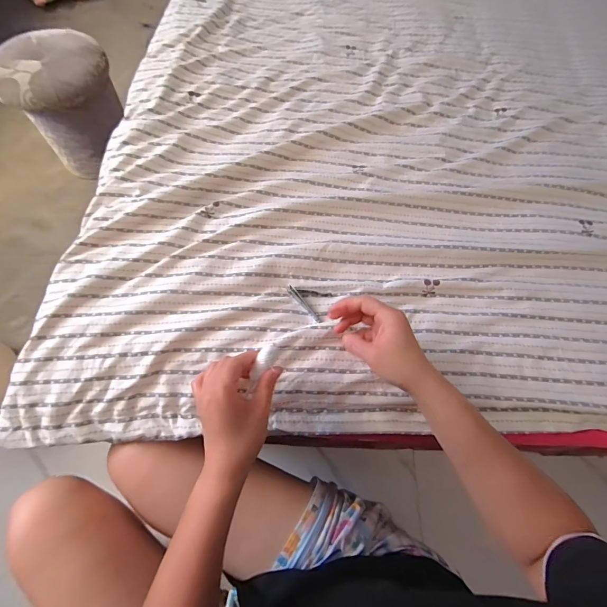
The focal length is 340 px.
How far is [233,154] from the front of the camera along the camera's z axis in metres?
0.600

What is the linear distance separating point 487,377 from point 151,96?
2.427 feet

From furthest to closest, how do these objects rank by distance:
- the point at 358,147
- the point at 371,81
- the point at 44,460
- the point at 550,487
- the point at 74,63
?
the point at 74,63 > the point at 44,460 > the point at 371,81 > the point at 358,147 > the point at 550,487

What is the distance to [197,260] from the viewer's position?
1.604ft

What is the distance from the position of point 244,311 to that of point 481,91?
0.667 meters

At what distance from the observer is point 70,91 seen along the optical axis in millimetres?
927

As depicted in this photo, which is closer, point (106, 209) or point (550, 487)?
point (550, 487)

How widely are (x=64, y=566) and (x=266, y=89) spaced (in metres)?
0.805

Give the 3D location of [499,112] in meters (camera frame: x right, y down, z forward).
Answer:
(0.384, -0.375, 0.672)

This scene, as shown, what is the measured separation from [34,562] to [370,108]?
0.848 m

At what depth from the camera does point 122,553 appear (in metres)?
0.434

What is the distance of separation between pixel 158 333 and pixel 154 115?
0.421m

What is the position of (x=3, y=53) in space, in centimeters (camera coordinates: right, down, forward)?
(-82.5, -68.9, 94.4)

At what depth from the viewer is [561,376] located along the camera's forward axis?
46.3 centimetres

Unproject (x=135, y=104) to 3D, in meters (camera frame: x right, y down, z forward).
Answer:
(-0.311, -0.367, 0.634)

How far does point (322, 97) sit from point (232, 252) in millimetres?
394

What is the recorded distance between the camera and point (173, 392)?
1.448ft

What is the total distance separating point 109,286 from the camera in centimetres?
47.8

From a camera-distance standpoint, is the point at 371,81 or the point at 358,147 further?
the point at 371,81

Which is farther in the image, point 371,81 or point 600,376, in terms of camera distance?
point 371,81

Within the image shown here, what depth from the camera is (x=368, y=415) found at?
452 millimetres

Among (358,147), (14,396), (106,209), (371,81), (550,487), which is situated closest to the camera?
(550,487)

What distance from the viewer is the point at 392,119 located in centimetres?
64.1
